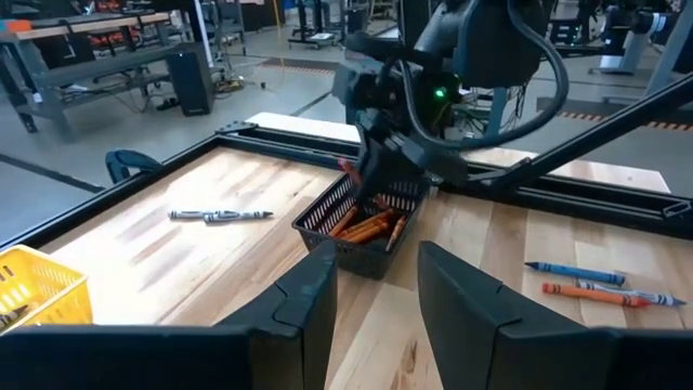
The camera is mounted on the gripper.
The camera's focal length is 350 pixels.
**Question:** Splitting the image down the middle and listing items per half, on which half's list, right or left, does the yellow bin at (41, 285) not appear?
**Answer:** Right

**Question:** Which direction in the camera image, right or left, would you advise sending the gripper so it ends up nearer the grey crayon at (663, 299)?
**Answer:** Right

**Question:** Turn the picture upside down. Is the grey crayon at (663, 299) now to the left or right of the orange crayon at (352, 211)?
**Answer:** Left

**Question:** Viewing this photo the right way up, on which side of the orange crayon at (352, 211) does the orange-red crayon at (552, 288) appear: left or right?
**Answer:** Right

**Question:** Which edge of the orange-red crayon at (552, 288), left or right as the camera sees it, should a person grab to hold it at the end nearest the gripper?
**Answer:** Left

